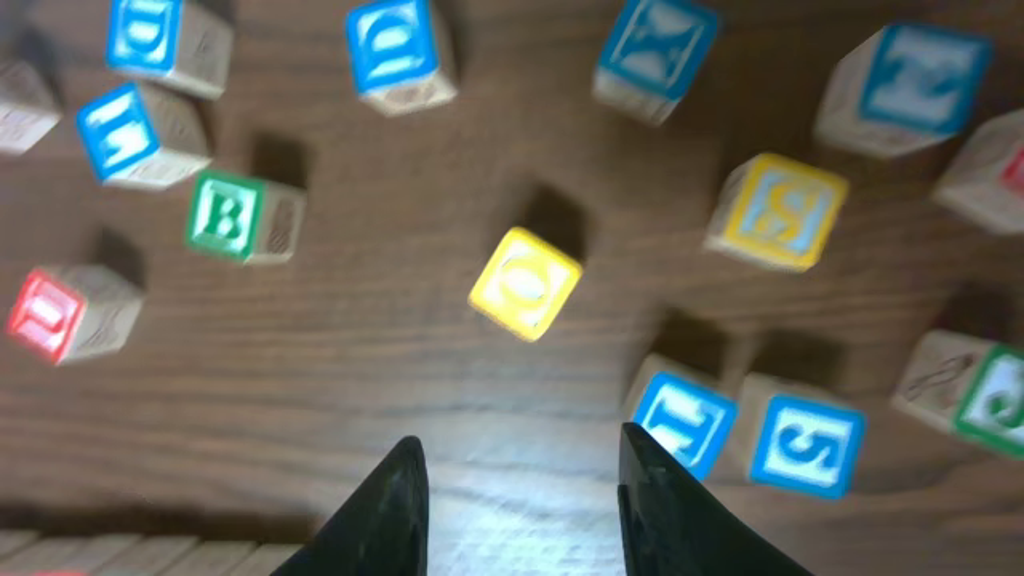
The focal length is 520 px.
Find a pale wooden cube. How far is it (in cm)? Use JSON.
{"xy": [29, 112], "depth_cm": 23.0}
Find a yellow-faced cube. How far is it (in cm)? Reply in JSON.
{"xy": [528, 280], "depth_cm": 18.1}
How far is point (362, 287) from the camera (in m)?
0.224
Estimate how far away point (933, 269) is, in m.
0.188
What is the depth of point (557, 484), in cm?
21.6
